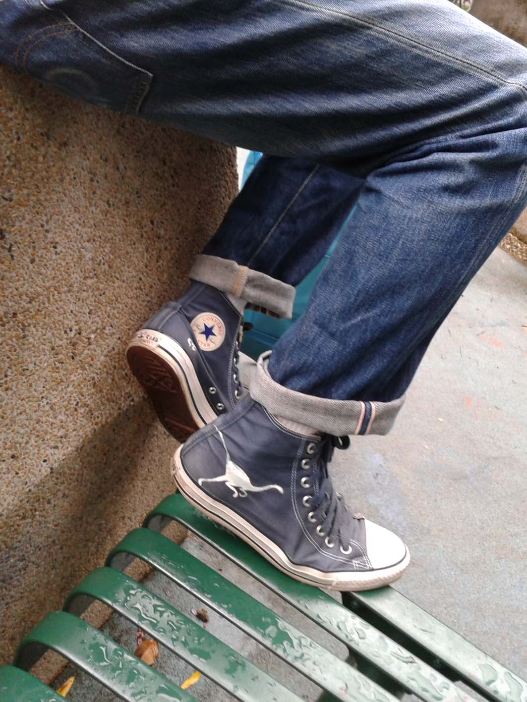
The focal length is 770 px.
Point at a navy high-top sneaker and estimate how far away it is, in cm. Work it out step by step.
Pixel: (286, 499)
Opposite edges: (195, 434), (391, 581)
Size in pixels = √((391 − 195)² + (581 − 434)²) = 245 px
Physical size ≈ 27.7 cm
Depth = focal length × physical size / size in pixels = 770 × 27.7 / 245 = 87.1 cm
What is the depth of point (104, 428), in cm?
90.8
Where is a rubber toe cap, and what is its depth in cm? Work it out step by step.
Pixel: (383, 547)
Opposite edges: (365, 520), (395, 564)
Size in pixels = √((395 − 365)² + (564 − 520)²) = 53 px
Physical size ≈ 6.4 cm
Depth = focal length × physical size / size in pixels = 770 × 6.4 / 53 = 93.0 cm
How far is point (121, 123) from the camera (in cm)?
82.9
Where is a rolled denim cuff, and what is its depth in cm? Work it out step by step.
Pixel: (322, 407)
Opposite edges: (249, 387), (392, 425)
Size in pixels = √((392 − 249)² + (425 − 387)²) = 148 px
Physical size ≈ 15.5 cm
Depth = focal length × physical size / size in pixels = 770 × 15.5 / 148 = 80.6 cm
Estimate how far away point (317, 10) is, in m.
0.698
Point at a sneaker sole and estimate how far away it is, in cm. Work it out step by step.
Pixel: (274, 550)
Opposite edges: (171, 474), (376, 587)
Size in pixels = √((376 − 171)² + (587 − 474)²) = 234 px
Physical size ≈ 26.5 cm
Depth = focal length × physical size / size in pixels = 770 × 26.5 / 234 = 87.2 cm
